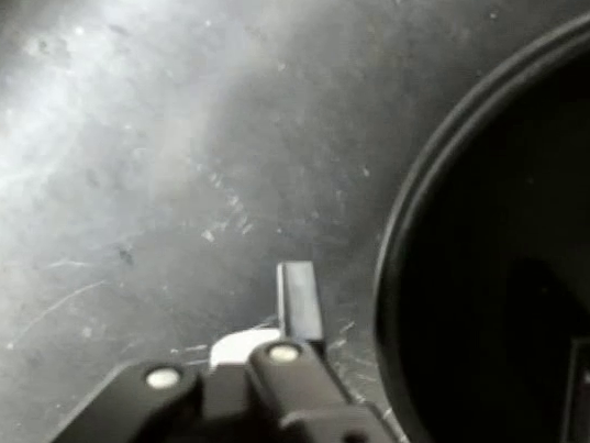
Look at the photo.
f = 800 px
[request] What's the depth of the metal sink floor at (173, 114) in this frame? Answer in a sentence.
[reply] The depth is 20.5 cm.
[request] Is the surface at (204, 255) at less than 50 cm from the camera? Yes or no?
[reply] Yes.
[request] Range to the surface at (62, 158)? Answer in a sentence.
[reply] The camera is 20.7 cm from the surface at (62, 158).
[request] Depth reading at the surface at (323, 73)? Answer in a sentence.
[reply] It's roughly 20.2 cm from the lens.
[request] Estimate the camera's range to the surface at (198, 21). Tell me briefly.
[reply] Roughly 19.7 cm.
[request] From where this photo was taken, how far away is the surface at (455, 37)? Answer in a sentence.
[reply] It's roughly 20.0 cm from the lens.
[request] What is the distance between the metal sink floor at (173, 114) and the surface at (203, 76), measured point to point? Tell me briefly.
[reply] 1.3 cm
